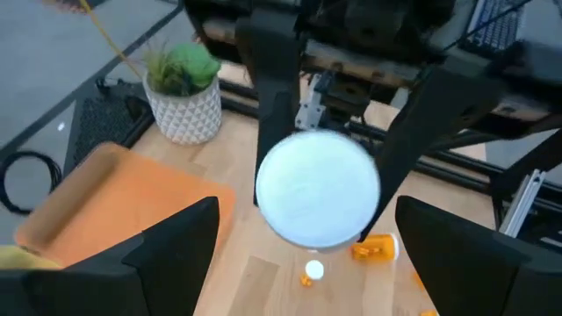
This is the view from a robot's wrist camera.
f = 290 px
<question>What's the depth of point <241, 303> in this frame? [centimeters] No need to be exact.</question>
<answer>42</answer>
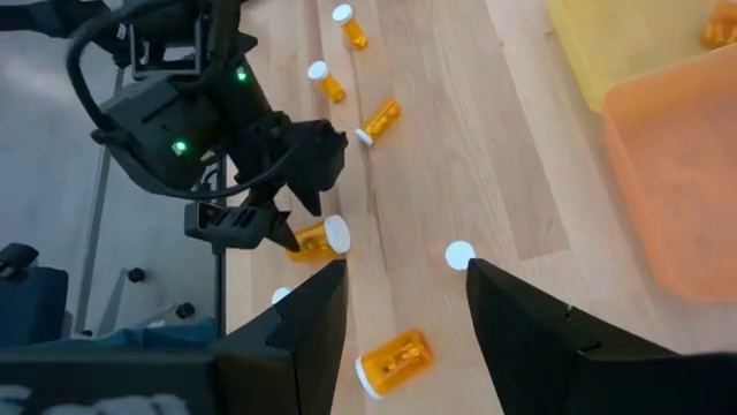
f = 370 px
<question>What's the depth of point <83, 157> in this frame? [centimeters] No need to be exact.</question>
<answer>225</answer>
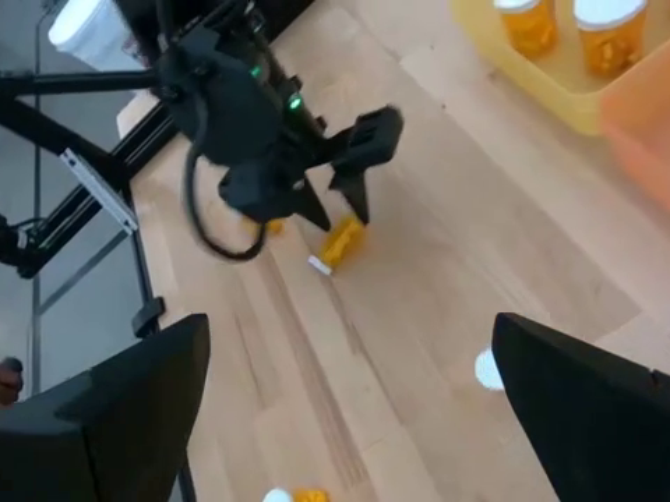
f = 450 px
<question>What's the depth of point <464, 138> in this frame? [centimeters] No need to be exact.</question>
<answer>43</answer>
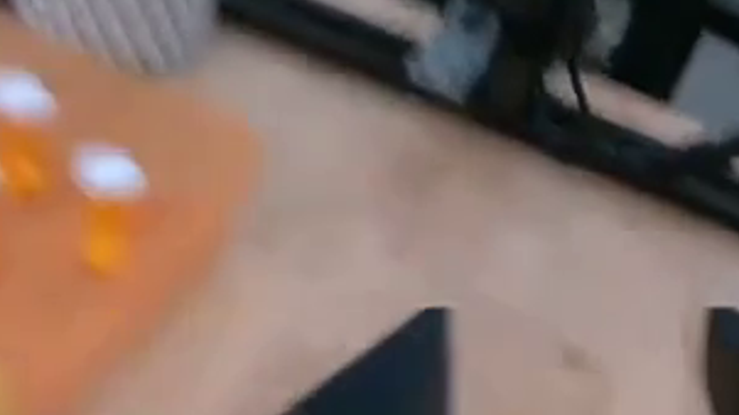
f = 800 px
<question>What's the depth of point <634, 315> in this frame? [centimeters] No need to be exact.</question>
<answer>51</answer>
